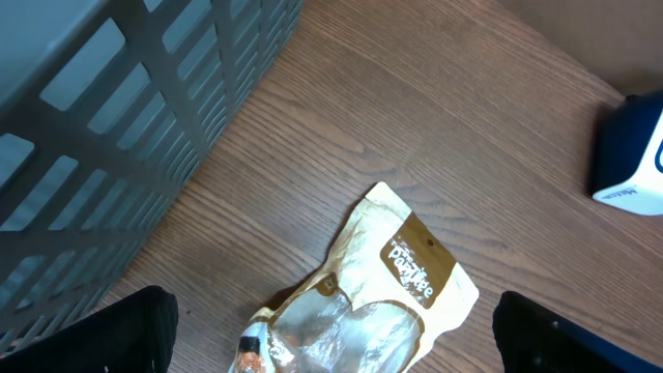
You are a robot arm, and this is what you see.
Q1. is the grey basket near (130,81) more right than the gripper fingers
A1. No

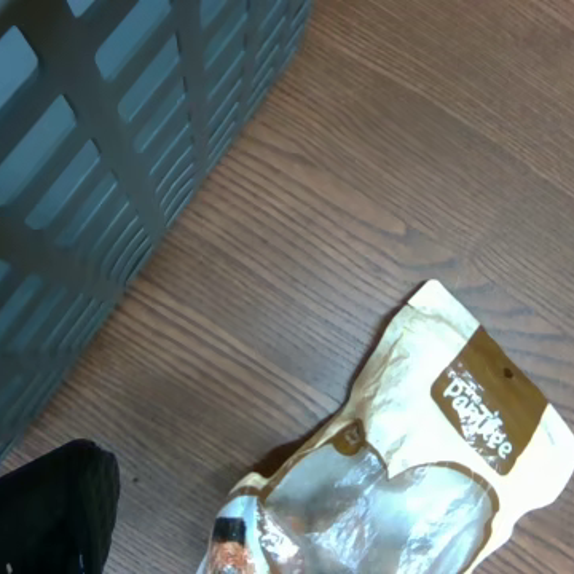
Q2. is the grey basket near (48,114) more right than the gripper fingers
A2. No

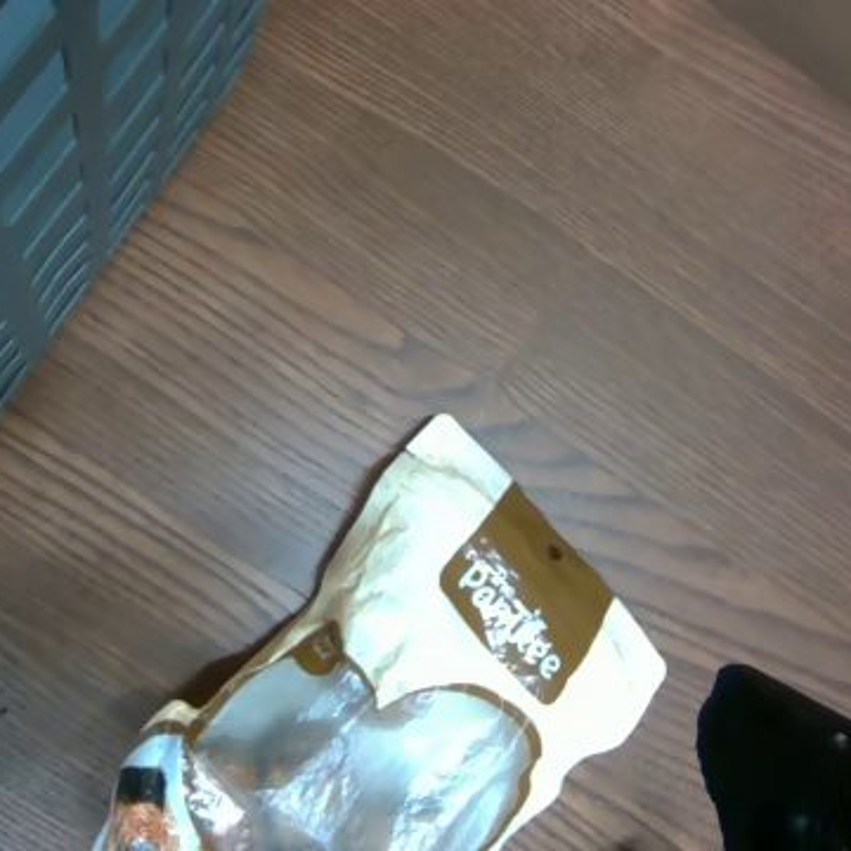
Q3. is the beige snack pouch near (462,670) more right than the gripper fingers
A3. Yes

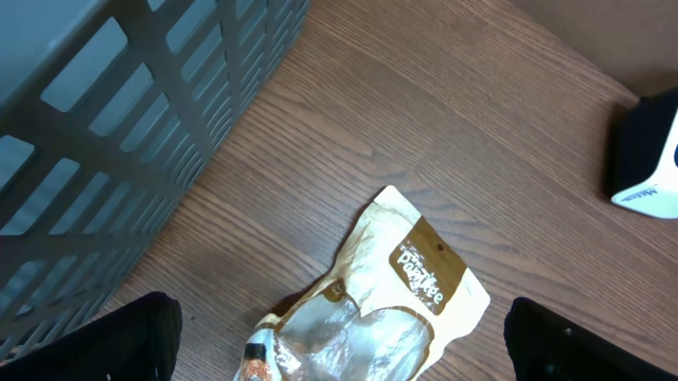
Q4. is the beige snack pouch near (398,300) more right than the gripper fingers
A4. Yes

